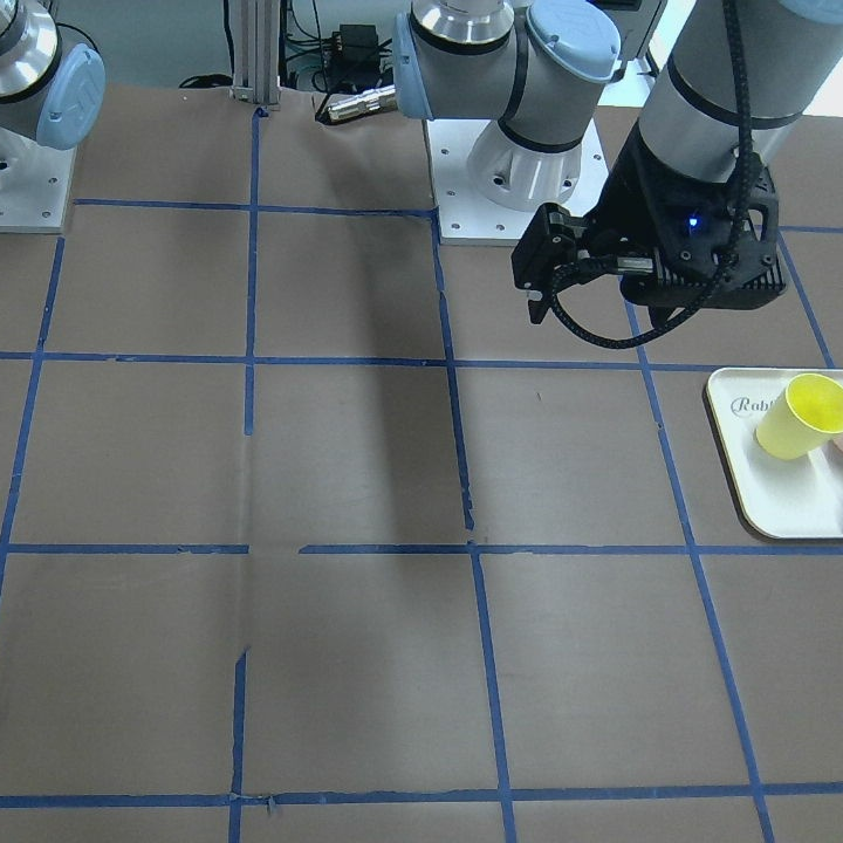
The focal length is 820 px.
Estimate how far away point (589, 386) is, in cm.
97.8
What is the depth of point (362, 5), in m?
2.391
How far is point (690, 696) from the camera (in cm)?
79.7
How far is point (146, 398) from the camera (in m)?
0.938
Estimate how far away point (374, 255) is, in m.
1.058
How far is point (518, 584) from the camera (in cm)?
84.8
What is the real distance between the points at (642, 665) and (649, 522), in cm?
16.1
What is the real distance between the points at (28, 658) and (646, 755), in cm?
59.7
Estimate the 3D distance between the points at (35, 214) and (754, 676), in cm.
98.3
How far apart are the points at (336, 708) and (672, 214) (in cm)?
53.0
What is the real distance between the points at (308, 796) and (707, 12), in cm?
66.5
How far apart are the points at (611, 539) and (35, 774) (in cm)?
61.8
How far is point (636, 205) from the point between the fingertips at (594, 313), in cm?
14.3
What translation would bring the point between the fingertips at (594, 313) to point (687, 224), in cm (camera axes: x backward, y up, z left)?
14.3, 3.1, -0.4
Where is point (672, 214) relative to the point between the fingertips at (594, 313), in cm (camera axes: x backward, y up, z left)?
14.8, 3.5, 0.7
